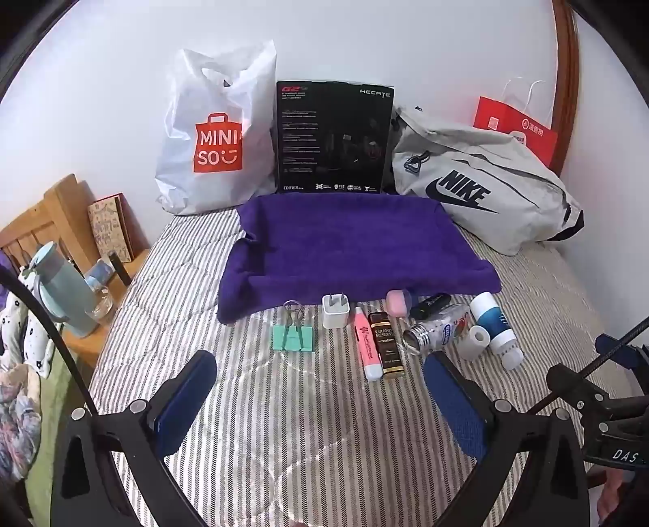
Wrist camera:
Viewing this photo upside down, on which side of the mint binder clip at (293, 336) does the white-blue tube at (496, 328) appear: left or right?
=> left
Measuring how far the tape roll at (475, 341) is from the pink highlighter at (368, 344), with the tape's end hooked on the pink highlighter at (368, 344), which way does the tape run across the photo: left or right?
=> right
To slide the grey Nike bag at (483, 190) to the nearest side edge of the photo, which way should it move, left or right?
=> right
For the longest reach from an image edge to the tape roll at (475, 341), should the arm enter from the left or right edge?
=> left
